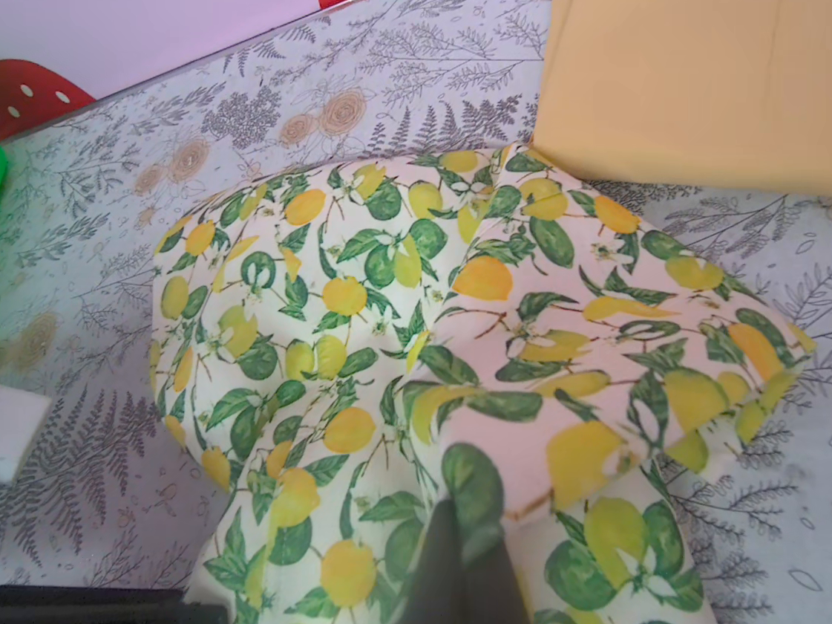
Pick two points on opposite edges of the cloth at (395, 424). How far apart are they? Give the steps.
True size ≈ 27.8 cm
Edges: (167, 425), (761, 423)
Apparent size = √((761 − 167)² + (425 − 423)²) = 594 px
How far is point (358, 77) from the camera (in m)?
0.390
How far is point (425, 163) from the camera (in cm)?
27.6
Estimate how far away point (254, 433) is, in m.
0.248
